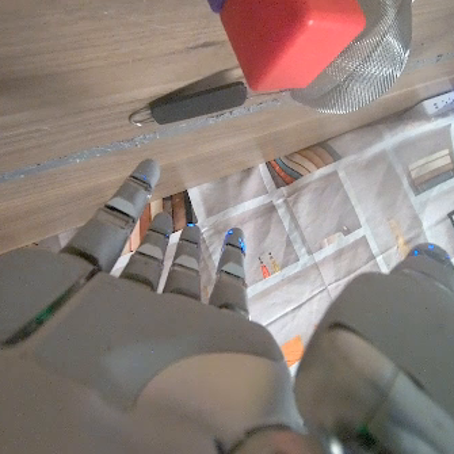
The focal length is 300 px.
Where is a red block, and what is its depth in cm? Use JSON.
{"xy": [293, 15], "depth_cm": 11.3}
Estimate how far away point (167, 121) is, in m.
0.29
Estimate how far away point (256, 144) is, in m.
0.52
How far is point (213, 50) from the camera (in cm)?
24.1
